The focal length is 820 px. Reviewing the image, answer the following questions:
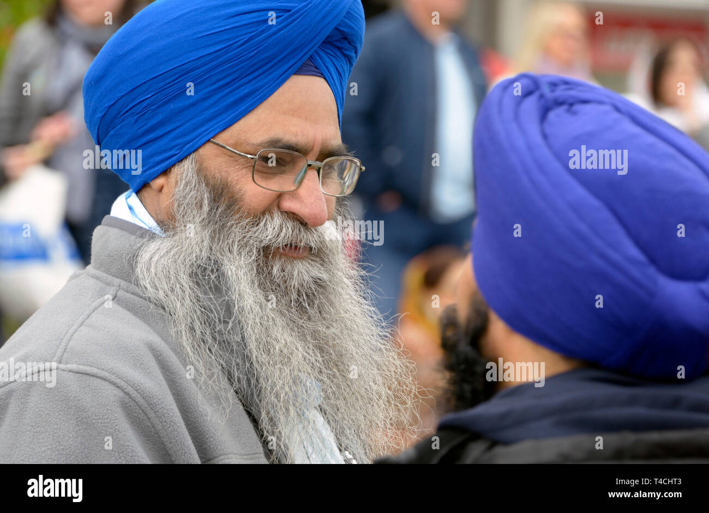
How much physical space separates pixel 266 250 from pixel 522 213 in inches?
32.5

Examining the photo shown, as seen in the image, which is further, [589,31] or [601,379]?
[589,31]

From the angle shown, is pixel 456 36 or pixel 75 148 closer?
pixel 75 148

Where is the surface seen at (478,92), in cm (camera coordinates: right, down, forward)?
(82, -109, 541)

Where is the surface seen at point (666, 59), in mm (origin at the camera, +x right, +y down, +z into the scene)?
(2538, -1607, 6641)

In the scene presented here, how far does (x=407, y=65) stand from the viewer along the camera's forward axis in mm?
5219

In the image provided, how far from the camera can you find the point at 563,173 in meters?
1.61

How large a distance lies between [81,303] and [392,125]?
3.53 meters

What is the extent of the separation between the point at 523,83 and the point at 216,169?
84 cm

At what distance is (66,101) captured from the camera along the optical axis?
459cm

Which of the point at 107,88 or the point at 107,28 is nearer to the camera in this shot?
the point at 107,88

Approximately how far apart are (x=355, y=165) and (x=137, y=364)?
1.01 metres

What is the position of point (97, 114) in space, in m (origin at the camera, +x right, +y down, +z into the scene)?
(-0.69, -0.38, 2.18)

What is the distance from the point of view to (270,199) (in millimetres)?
2268

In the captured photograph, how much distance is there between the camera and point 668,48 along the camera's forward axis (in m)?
6.68

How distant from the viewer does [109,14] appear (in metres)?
4.42

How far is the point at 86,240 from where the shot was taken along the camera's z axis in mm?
4551

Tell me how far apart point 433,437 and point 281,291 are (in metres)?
0.76

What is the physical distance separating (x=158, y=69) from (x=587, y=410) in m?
1.33

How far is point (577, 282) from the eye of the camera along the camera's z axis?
1.59 metres

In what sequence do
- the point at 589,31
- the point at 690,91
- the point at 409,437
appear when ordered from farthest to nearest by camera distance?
the point at 589,31 > the point at 690,91 > the point at 409,437

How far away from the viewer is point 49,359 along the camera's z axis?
170 centimetres
